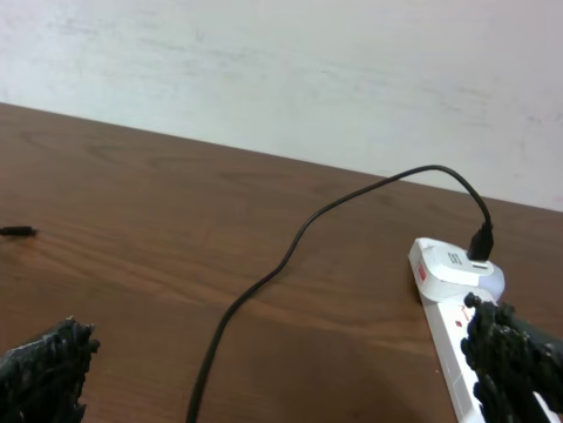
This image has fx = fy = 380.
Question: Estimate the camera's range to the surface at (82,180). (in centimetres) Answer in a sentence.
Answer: The z-distance from the camera to the surface at (82,180) is 46.7 centimeters.

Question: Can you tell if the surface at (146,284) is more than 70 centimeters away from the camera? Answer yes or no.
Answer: no

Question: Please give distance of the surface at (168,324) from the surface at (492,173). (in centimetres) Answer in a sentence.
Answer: Taking depth into account, the surface at (168,324) and the surface at (492,173) are 53.5 centimeters apart.

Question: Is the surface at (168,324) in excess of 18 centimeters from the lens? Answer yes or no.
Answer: yes

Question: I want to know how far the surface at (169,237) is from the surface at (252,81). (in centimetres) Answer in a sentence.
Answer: Between the surface at (169,237) and the surface at (252,81), the distance is 29.2 centimeters.

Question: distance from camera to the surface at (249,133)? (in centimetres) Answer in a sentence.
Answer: The surface at (249,133) lies at roughly 61.2 centimeters from the camera.

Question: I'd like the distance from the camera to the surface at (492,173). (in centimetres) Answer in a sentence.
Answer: The range from the camera to the surface at (492,173) is 60.0 centimeters.

